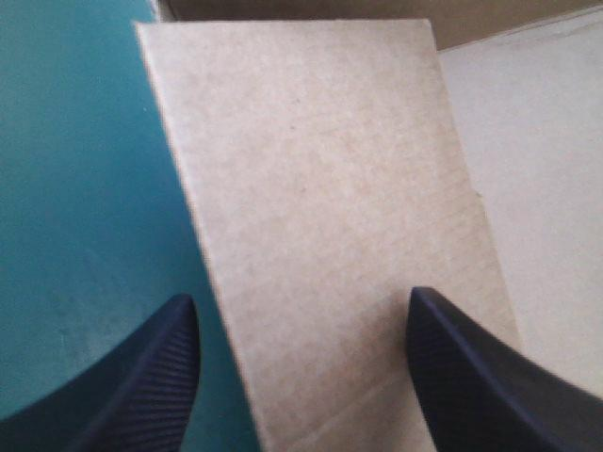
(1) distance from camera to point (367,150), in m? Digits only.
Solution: 0.127
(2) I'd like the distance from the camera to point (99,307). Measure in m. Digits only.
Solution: 0.207
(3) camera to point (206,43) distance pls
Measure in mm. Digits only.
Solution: 101
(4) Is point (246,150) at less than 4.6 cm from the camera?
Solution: nope
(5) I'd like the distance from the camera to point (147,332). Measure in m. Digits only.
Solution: 0.096
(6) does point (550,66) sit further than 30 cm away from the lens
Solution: nope
